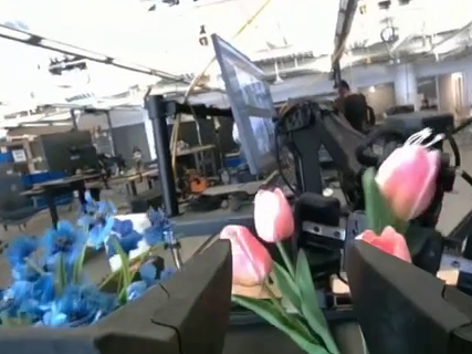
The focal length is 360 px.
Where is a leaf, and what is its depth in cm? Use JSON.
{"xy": [261, 308], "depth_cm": 27.3}
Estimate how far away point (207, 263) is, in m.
0.085
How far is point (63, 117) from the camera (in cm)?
500.4
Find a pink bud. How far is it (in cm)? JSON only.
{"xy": [273, 211], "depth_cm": 30.3}
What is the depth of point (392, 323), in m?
0.077
